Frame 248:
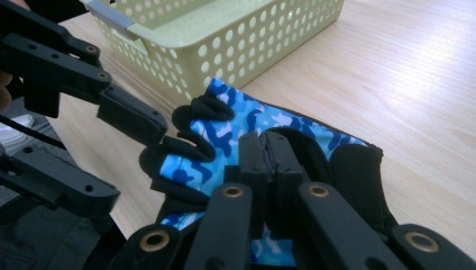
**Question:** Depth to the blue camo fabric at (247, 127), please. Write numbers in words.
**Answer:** Four inches

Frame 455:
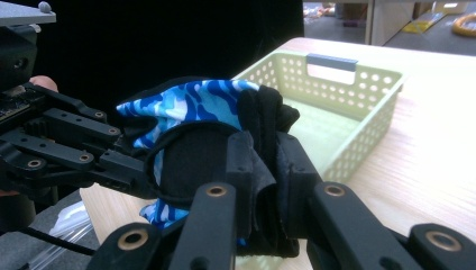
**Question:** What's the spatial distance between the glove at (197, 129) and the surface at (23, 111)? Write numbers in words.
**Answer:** Five inches

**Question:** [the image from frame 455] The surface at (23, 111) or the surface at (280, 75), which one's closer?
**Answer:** The surface at (23, 111)

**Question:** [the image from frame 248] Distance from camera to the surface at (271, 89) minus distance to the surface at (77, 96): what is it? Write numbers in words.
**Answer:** Five inches

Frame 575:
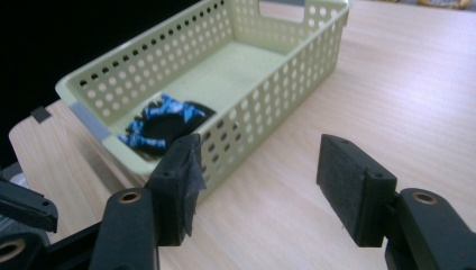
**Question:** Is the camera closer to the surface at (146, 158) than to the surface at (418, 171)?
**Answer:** No

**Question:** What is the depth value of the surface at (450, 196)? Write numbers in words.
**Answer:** Eight inches

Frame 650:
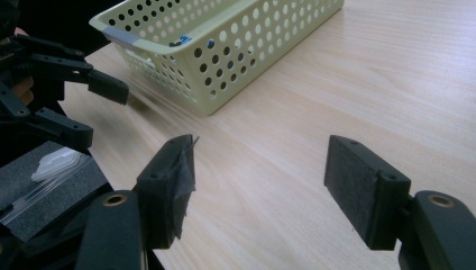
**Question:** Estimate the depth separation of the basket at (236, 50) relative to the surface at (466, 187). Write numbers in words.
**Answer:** Three inches

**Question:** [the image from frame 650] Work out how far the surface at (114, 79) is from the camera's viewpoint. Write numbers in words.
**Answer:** Ten inches

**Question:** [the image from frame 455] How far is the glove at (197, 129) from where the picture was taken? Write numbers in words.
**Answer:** Four inches

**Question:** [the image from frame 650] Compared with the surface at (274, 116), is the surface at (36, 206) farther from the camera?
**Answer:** Yes

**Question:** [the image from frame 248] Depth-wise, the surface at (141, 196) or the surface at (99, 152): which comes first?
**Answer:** The surface at (141, 196)

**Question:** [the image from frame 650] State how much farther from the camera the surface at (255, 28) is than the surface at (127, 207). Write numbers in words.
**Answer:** Seven inches

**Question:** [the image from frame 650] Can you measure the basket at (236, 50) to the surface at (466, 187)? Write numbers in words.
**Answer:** Eight inches

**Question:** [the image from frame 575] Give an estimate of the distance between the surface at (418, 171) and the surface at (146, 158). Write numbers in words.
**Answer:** Ten inches

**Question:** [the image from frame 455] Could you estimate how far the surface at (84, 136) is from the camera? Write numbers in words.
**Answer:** Seven inches

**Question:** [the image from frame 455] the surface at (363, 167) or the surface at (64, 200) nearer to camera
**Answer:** The surface at (363, 167)

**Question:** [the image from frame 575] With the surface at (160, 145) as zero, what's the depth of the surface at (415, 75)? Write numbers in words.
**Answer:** Two inches

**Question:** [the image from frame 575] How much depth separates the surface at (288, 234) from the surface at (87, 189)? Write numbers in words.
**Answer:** Three inches

